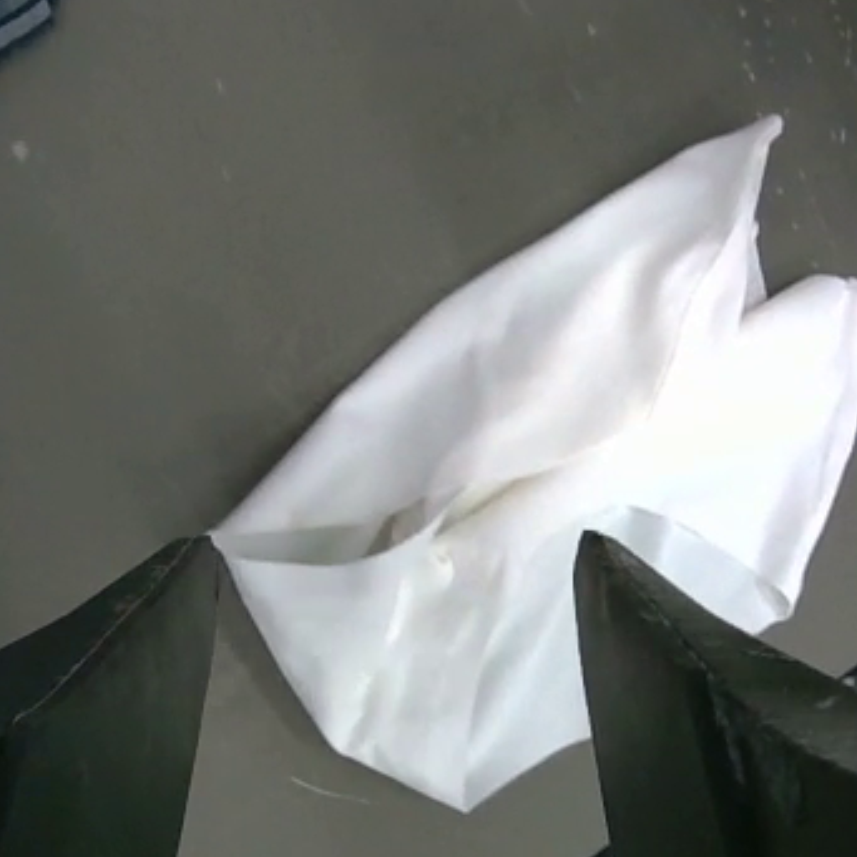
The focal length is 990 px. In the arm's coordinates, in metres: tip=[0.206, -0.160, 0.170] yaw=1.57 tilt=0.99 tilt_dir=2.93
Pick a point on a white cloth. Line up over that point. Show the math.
White cloth: pixel (614, 385)
Where the gripper would land: (251, 543)
Gap right in the image ≈ 0.123 m
Gap up in the image ≈ 0.052 m
Image right, in the arm's axes = (cos(yaw), sin(yaw)) = (cos(1.57), sin(1.57)) = (0.001, 1.000)
Image up, in the arm's axes = (-sin(yaw), cos(yaw)) = (-1.000, 0.001)
Move = gap right × image right + gap up × image up = 0.123 × (0.001, 1.000) + 0.052 × (-1.000, 0.001) = (-0.052, 0.123) m
Goal = tip + move = (0.206, -0.160) + (-0.052, 0.123) = (0.154, -0.037) m
Length of the move = √((-0.052)² + 0.123²) = 0.134 m
Lined up already (within 0.02 m)? 0.134 ≥ 0.02, so no
